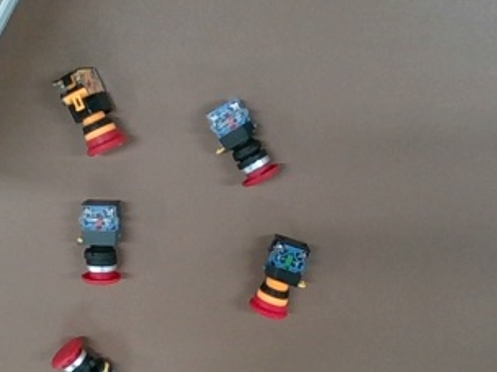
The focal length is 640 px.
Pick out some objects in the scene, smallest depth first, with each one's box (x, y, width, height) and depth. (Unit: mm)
1. small toy robot figure: [54, 67, 72, 90]; 562 mm
2. small toy robot figure: [206, 100, 74, 88]; 571 mm
3. small toy robot figure: [78, 199, 45, 87]; 598 mm
4. small toy robot figure: [250, 235, 61, 85]; 598 mm

